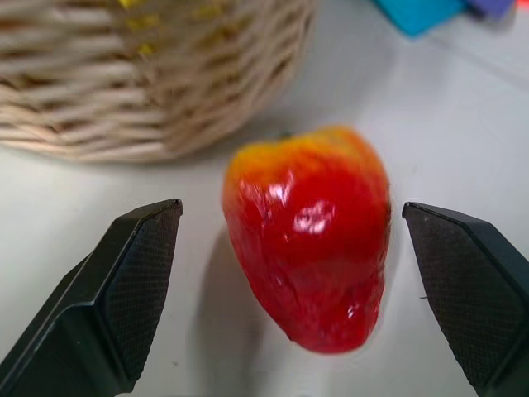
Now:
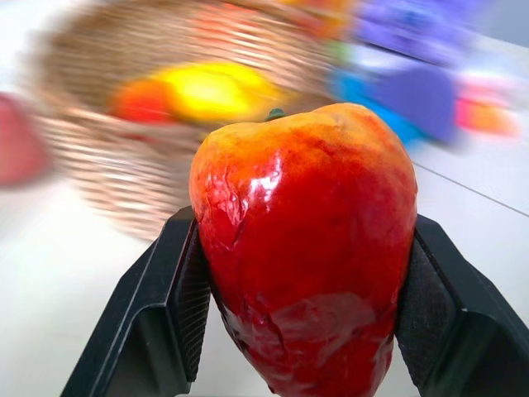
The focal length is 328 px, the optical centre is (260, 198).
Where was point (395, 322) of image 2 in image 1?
on the gripper
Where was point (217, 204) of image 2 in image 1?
moved
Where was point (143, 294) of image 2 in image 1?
on the gripper
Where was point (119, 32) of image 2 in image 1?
out of view
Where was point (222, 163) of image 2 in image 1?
moved
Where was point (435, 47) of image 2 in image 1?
out of view
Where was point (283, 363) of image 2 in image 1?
on the gripper
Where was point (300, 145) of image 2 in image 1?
moved
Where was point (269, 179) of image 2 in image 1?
moved
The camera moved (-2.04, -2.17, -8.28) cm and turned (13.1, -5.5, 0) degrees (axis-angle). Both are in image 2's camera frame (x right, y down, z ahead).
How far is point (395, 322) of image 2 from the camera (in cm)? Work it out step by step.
Same point in image 1: it moves with the camera, so can't triangulate
Estimated depth ~ 7.5 cm
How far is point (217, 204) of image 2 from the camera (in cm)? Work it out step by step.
Same point in image 1: it moved, so can't triangulate
Estimated depth ~ 6.8 cm
